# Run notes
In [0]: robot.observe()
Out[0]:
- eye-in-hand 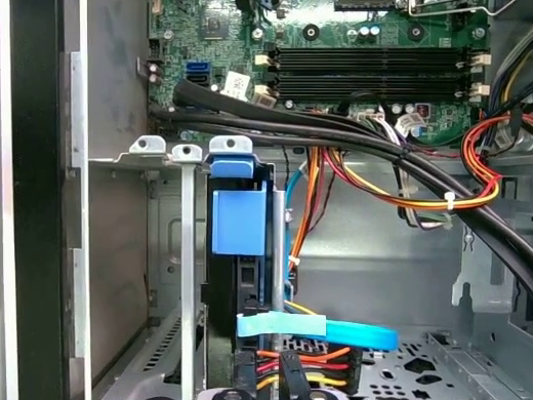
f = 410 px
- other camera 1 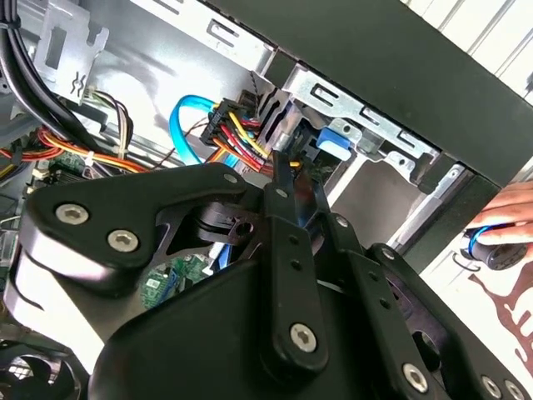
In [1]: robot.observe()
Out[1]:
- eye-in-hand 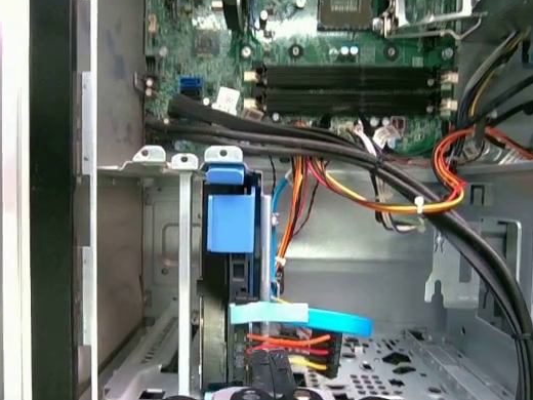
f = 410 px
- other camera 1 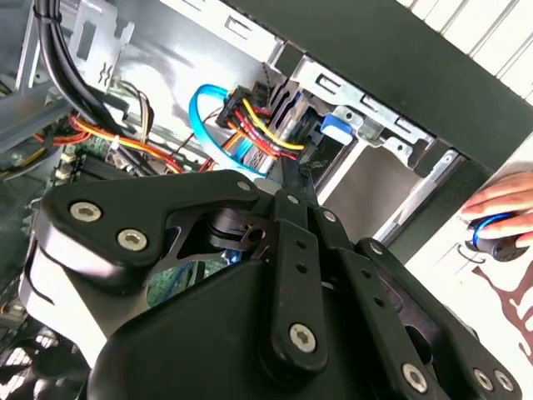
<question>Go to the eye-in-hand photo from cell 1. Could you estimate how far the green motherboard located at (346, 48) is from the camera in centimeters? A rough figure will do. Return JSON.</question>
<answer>{"value_cm": 32}</answer>
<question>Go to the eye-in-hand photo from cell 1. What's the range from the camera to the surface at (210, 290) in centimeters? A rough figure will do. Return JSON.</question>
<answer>{"value_cm": 19}</answer>
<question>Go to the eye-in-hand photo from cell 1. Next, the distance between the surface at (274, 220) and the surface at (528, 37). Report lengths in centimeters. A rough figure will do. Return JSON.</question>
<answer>{"value_cm": 25}</answer>
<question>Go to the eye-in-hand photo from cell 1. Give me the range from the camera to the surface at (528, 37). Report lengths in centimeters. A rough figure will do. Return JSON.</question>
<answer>{"value_cm": 33}</answer>
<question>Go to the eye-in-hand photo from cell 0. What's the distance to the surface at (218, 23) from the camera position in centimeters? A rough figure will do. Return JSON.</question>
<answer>{"value_cm": 30}</answer>
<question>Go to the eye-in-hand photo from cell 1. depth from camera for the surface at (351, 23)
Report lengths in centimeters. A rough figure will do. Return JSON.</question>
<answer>{"value_cm": 32}</answer>
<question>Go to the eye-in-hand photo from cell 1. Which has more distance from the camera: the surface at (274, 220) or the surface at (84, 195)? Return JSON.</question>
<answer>{"value": "surface at (274, 220)"}</answer>
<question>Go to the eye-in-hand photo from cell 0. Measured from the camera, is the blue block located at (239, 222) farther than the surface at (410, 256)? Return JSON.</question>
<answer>{"value": false}</answer>
